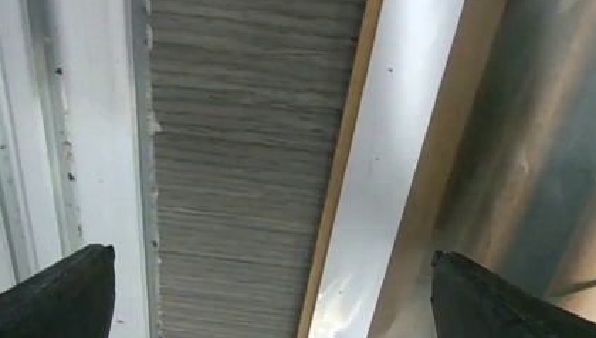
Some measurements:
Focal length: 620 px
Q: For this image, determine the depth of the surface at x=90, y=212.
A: 0.194 m
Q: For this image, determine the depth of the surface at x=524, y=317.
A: 0.097 m
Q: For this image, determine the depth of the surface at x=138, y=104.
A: 0.171 m
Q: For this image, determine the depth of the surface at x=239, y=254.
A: 0.174 m
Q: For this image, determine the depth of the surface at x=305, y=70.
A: 0.146 m
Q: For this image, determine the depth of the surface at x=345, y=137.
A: 0.152 m
